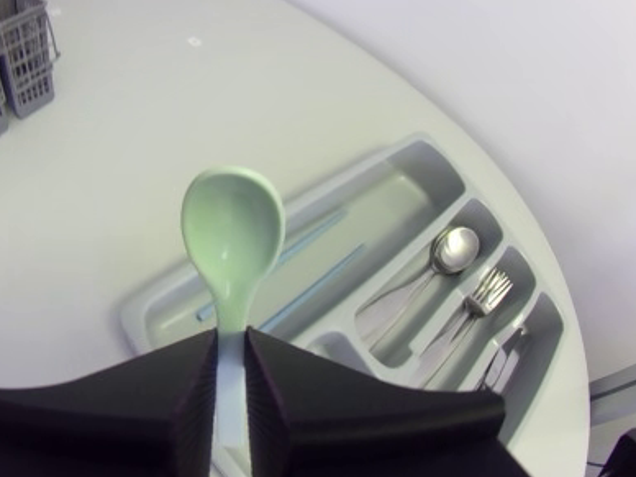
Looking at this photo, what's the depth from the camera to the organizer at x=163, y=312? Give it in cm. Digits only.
24.2
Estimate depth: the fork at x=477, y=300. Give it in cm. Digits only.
37.0
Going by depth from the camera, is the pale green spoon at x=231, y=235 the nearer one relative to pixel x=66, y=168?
Yep
